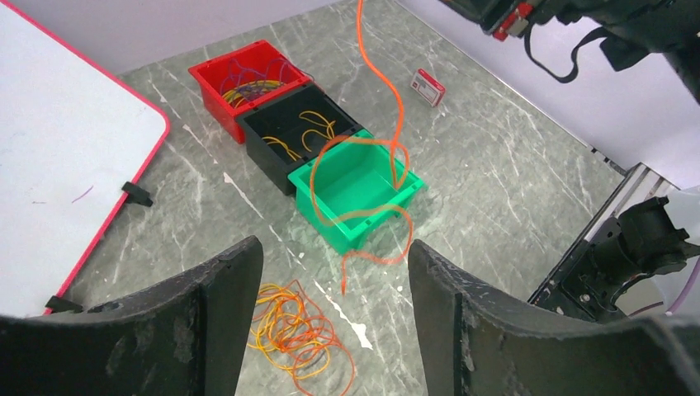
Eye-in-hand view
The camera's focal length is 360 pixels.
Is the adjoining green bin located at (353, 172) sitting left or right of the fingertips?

Hmm, right.

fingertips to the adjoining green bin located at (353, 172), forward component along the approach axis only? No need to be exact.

Approximately 0.32m.

